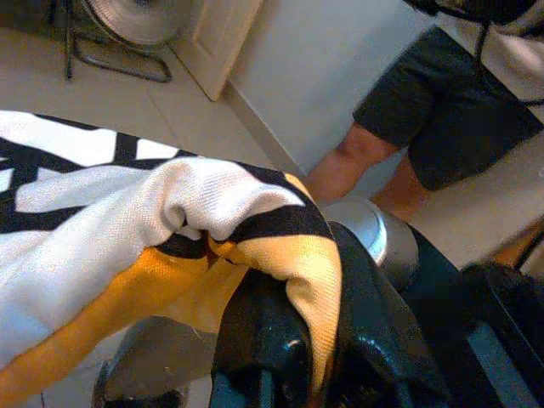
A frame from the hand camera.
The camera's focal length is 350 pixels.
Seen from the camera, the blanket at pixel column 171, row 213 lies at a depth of 6.8 centimeters.
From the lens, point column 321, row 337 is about 6.0 centimeters away.
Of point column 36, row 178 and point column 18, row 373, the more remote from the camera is point column 36, row 178.
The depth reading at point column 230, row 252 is 7.0 centimeters.
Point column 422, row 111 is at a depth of 80.1 centimeters.
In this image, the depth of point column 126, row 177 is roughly 9.9 centimeters.
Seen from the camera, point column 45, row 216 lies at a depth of 9.5 centimeters.
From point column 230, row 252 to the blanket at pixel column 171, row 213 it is 1.4 centimeters.
